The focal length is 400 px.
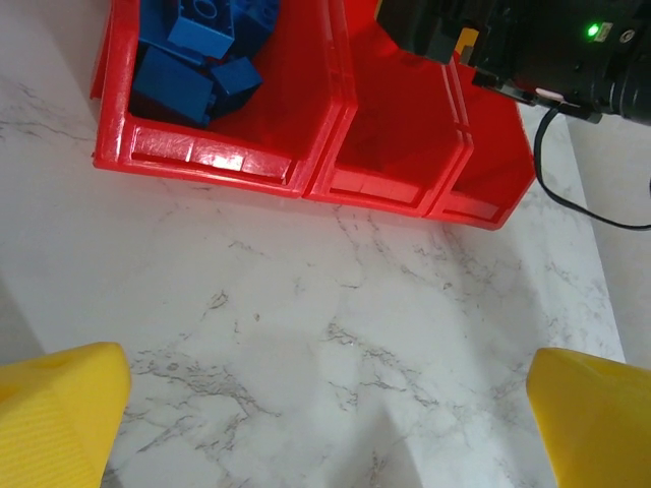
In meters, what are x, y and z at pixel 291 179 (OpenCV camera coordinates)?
(-0.020, -0.039, 0.245)

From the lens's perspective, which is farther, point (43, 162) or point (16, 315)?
point (43, 162)

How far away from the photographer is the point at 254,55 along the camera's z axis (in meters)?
0.28

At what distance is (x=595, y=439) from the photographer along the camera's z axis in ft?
0.25

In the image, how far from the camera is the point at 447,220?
0.35 meters

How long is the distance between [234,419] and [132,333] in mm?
74

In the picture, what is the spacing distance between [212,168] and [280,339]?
0.372 ft

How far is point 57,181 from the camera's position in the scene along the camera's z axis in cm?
20.1

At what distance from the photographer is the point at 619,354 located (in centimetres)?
58.5

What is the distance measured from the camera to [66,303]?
19.0 cm

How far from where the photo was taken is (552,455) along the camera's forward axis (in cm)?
8.9

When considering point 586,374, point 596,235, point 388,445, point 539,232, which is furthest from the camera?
point 596,235

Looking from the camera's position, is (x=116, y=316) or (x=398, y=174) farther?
(x=398, y=174)

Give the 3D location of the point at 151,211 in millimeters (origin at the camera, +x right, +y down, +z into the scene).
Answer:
(-99, -17, 226)

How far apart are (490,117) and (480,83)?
20.2 cm

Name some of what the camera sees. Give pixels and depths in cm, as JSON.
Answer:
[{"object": "bins", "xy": [336, 183], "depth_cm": 27.0}]

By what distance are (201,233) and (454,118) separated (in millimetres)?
206

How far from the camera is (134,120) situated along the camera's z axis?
0.19 meters
